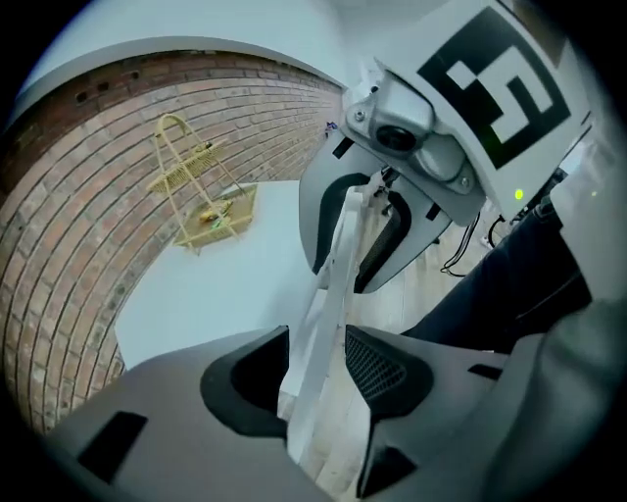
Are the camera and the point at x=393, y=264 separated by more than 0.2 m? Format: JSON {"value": false}
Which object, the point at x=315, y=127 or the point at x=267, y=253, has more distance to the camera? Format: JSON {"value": "point at x=315, y=127"}
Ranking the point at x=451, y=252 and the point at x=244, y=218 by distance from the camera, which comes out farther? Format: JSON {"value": "point at x=451, y=252"}
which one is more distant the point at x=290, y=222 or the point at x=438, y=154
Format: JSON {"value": "point at x=290, y=222"}
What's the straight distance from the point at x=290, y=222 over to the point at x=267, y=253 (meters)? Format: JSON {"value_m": 0.107}
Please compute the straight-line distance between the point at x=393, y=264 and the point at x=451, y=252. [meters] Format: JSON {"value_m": 1.460}
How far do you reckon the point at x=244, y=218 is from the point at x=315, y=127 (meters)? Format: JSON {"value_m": 1.569}
